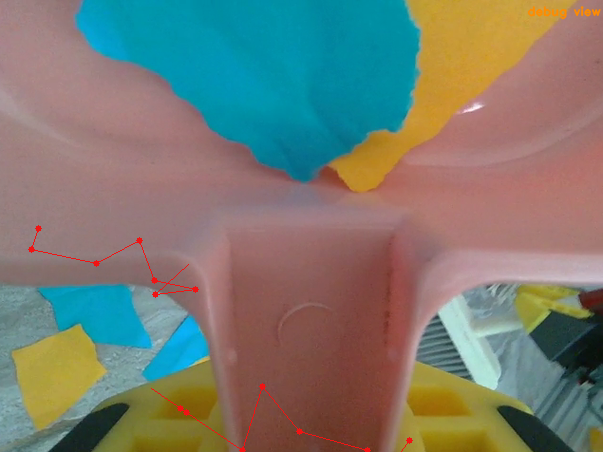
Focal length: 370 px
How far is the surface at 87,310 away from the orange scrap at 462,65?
38.1 centimeters
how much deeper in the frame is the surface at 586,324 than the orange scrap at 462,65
28.8 centimeters
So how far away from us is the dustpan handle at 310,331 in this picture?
5.4 centimeters
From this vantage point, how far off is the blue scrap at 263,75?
6.2 centimeters
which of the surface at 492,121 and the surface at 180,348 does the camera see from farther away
the surface at 180,348
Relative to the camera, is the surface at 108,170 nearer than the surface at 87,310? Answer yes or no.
yes
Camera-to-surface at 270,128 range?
6.4 centimeters
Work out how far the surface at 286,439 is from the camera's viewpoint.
6.1 centimeters
